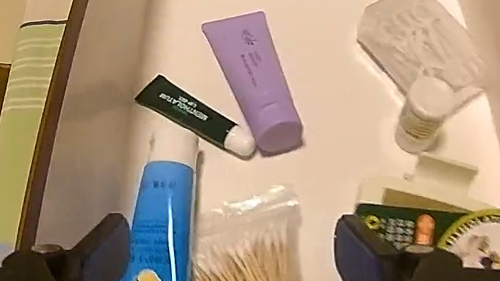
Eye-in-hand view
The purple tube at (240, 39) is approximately 2.9 cm in width.
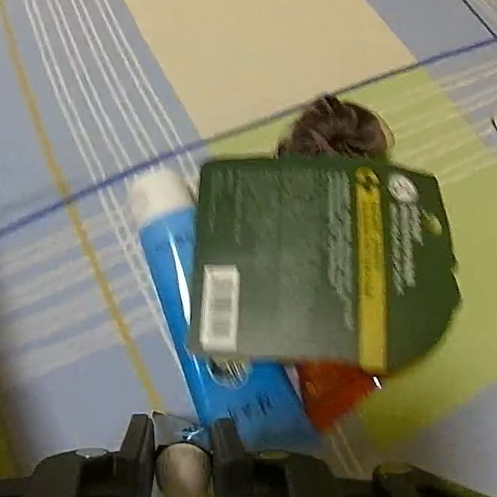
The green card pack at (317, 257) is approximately 10.0 cm in width.
